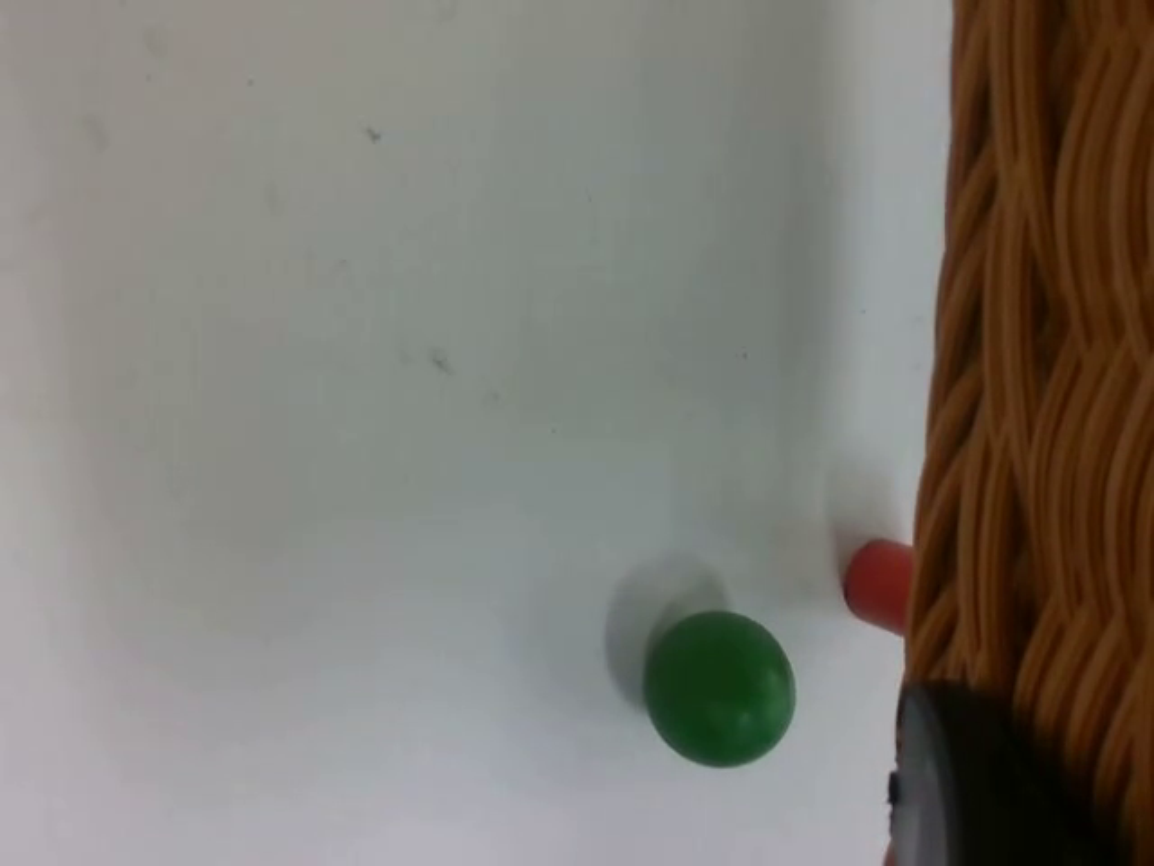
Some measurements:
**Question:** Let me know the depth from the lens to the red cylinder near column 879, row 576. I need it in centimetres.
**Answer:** ~35.2 centimetres

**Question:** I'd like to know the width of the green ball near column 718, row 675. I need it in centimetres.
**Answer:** ~4.2 centimetres

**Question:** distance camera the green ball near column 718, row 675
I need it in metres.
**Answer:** ~0.307 metres

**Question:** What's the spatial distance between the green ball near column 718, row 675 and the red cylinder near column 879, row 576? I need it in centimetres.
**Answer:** ~7.5 centimetres

